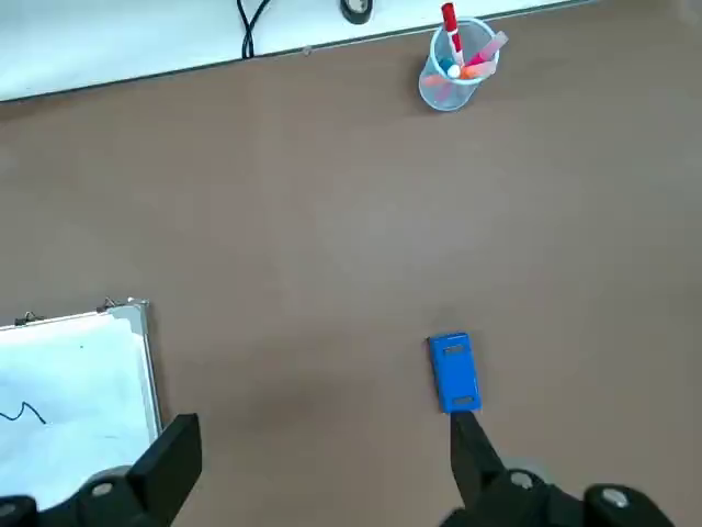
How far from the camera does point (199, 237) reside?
625 millimetres

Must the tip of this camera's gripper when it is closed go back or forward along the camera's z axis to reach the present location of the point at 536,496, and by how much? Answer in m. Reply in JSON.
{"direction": "back", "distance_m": 0.066}

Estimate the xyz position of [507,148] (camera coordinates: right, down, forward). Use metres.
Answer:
(0.231, -0.174, 0.632)

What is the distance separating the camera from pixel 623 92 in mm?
636

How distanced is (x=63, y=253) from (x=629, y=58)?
89.6 centimetres

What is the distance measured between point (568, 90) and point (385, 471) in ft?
2.066

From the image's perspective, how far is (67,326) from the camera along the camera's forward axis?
613 millimetres

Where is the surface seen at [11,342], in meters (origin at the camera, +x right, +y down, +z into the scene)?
(-0.494, 0.111, 0.611)

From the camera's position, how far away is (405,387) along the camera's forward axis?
0.622m

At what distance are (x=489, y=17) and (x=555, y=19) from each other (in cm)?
10.0

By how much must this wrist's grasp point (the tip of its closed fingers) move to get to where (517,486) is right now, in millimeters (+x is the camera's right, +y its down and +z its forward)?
(45, -6, -63)

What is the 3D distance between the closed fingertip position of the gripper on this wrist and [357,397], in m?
0.486

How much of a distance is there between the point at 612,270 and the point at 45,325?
0.838 m

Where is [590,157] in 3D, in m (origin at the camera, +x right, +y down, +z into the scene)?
(0.358, -0.162, 0.633)

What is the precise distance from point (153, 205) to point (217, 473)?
404 millimetres

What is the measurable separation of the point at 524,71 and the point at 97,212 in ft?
2.206

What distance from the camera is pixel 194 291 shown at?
0.623 meters

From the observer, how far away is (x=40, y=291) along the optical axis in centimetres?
62.0

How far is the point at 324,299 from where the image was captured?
62.4 cm

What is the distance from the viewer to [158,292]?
0.622 meters

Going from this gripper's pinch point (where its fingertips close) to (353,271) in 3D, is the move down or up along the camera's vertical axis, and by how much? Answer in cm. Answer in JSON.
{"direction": "up", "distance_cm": 4.5}

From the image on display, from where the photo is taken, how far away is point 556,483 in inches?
24.42
